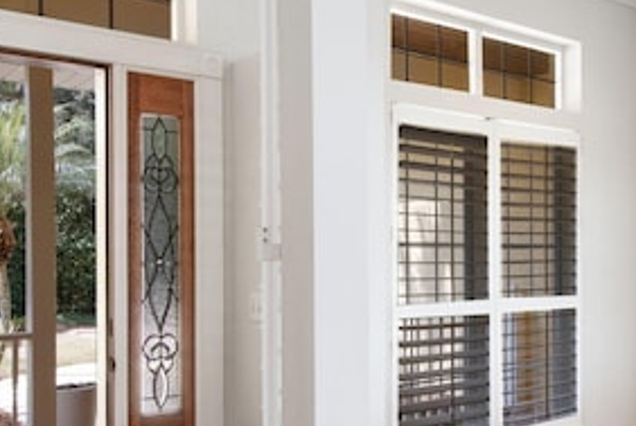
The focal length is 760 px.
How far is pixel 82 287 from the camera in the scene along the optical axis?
757cm

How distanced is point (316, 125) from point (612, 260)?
3674 mm

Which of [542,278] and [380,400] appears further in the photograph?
[542,278]

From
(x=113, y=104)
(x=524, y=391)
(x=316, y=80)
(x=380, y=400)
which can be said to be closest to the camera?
(x=316, y=80)

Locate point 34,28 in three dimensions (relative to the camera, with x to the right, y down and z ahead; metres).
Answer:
(-0.99, -0.65, 2.82)

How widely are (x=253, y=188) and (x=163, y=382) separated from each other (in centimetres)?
85

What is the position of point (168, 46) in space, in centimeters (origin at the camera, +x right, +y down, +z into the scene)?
(-58, -64, 307)

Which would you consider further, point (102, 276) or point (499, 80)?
point (499, 80)

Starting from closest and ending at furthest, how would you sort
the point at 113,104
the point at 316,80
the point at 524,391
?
the point at 316,80
the point at 113,104
the point at 524,391

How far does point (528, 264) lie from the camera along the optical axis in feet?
14.4

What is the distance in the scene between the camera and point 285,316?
180 cm

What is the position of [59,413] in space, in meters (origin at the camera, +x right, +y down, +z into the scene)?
(-1.57, 1.23, 4.67)

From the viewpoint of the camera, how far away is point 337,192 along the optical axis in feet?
5.77

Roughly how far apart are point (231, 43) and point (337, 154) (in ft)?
5.40

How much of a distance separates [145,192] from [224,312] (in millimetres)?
578

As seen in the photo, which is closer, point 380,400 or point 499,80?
point 380,400

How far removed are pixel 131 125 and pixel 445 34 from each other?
1.99 meters

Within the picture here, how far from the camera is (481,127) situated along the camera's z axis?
13.9ft

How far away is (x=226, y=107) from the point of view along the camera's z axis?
3.21 meters

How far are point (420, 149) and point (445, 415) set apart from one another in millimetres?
1419

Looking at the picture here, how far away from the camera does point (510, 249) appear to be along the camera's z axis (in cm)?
432

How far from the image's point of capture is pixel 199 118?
3140 millimetres

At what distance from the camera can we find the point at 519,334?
435 cm
